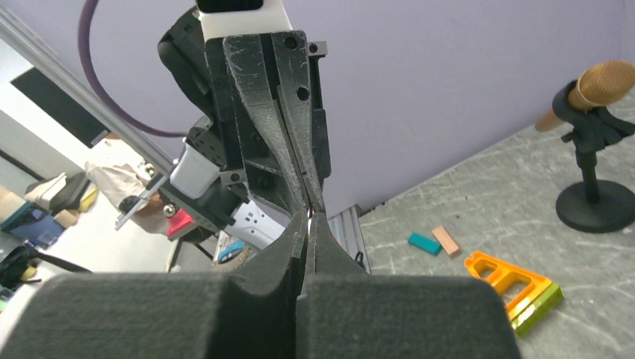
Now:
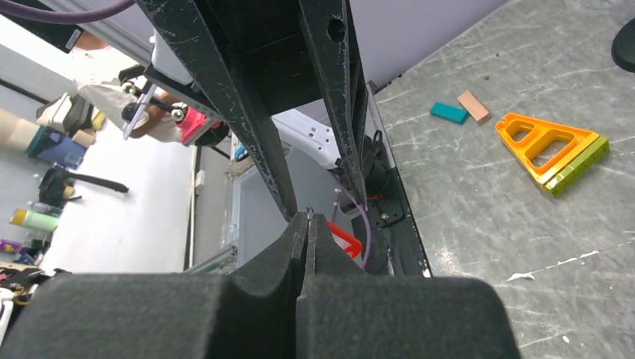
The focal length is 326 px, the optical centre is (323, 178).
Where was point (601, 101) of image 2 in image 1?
[552, 250]
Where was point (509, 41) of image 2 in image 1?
[475, 188]
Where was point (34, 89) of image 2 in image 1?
[35, 166]
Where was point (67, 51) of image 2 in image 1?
[91, 146]
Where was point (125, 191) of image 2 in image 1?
hidden
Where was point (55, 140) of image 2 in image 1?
[36, 217]
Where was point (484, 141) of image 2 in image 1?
[455, 274]
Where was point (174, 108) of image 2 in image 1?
[167, 205]
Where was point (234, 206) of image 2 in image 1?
hidden
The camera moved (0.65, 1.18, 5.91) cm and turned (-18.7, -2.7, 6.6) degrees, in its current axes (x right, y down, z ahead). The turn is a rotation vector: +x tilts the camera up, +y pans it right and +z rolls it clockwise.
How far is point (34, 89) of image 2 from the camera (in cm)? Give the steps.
Same point in image 1: (35, 166)
Lens distortion: small
Without the rotation = (35, 166) rotated by (18.7, 2.7, -6.6) degrees = (42, 91)
Parallax in x = 42 - 34 = 8 px, too small to triangulate
Depth by eye ≈ 262.4 cm
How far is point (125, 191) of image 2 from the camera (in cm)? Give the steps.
Same point in image 1: hidden, so can't triangulate
Depth by eye ≈ 249.7 cm
